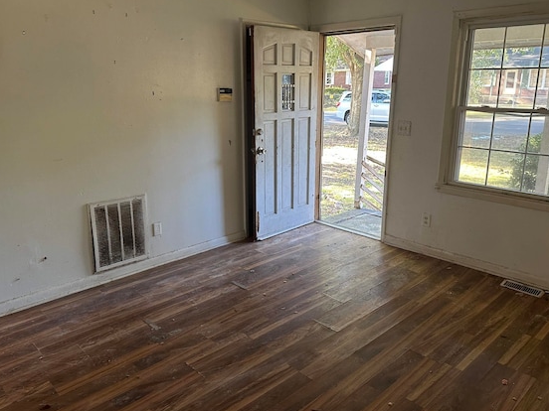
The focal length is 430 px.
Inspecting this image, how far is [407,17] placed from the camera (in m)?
3.69

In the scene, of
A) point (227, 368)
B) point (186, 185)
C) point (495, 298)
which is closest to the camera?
point (227, 368)

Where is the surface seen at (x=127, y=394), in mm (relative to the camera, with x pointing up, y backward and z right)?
(-964, -2191, -748)

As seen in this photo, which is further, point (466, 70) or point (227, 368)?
point (466, 70)

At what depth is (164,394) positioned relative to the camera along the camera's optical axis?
2.19 metres

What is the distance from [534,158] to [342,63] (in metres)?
8.05

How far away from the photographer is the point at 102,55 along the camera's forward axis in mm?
3043

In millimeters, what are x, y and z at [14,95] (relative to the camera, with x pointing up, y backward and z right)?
(704, -2697, -1666)

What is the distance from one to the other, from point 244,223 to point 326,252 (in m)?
0.89

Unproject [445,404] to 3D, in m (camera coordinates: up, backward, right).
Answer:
(-0.98, -2.15, 0.84)

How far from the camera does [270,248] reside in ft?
13.5

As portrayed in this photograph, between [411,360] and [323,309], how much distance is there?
0.73 m

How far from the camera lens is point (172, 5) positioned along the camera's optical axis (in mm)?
3343

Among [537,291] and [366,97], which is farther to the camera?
[366,97]

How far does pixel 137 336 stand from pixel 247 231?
6.17 ft

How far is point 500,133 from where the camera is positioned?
11.3 ft

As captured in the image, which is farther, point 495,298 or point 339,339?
point 495,298

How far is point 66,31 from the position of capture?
112 inches

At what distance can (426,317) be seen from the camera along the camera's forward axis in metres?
2.94

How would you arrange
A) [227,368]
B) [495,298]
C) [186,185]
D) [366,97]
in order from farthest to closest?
[366,97]
[186,185]
[495,298]
[227,368]

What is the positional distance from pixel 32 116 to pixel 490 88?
3.40 m

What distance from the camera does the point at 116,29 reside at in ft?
10.1

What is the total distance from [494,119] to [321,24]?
193 centimetres
